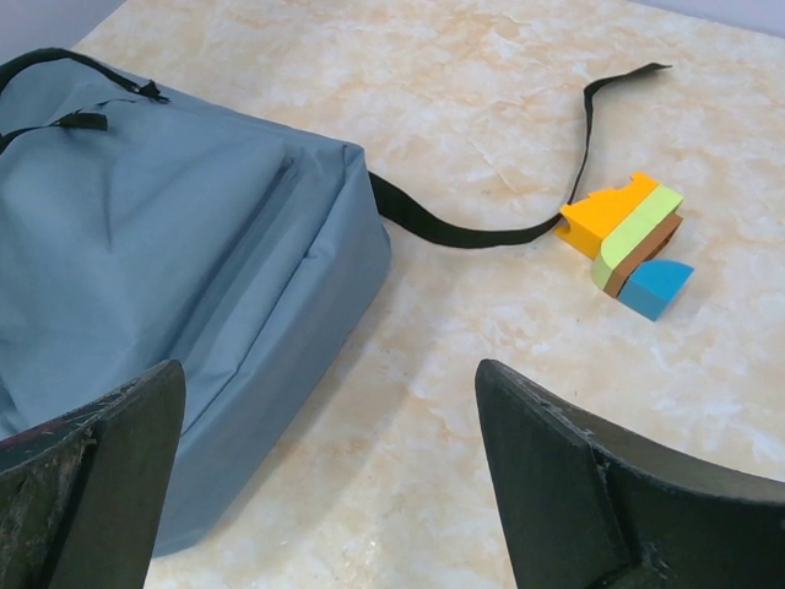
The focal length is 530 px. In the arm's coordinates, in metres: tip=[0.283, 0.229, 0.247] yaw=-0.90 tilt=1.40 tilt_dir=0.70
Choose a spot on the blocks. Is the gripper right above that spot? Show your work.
Blocks: at (628, 239)
Spot straight below the gripper: (400, 505)
Error right in the picture ≈ 0.170 m
Error up in the picture ≈ 0.161 m
Picture right, in the arm's axes = (cos(yaw), sin(yaw)) = (cos(-0.90), sin(-0.90)) = (0.622, -0.783)
Picture up, in the arm's axes = (-sin(yaw), cos(yaw)) = (0.783, 0.622)
Move = error right × picture right + error up × picture up = 0.170 × (0.622, -0.783) + 0.161 × (0.783, 0.622) = (0.232, -0.033) m
New position = tip + move = (0.283, 0.229) + (0.232, -0.033) = (0.515, 0.196) m
Distance to move = √(0.232² + (-0.033)²) = 0.234 m
Lined up (within 0.02 m)? 0.234 ≥ 0.02, so no
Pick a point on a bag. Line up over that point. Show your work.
Bag: at (131, 246)
Spot straight below the gripper: (400, 505)
Error right in the picture ≈ -0.128 m
Error up in the picture ≈ 0.113 m
Picture right, in the arm's axes = (cos(yaw), sin(yaw)) = (cos(-0.90), sin(-0.90)) = (0.622, -0.783)
Picture up, in the arm's axes = (-sin(yaw), cos(yaw)) = (0.783, 0.622)
Move = error right × picture right + error up × picture up = -0.128 × (0.622, -0.783) + 0.113 × (0.783, 0.622) = (0.009, 0.171) m
New position = tip + move = (0.283, 0.229) + (0.009, 0.171) = (0.292, 0.400) m
Distance to move = √(0.009² + 0.171²) = 0.171 m
Lined up to begin with (within 0.02 m)? 0.171 ≥ 0.02, so no
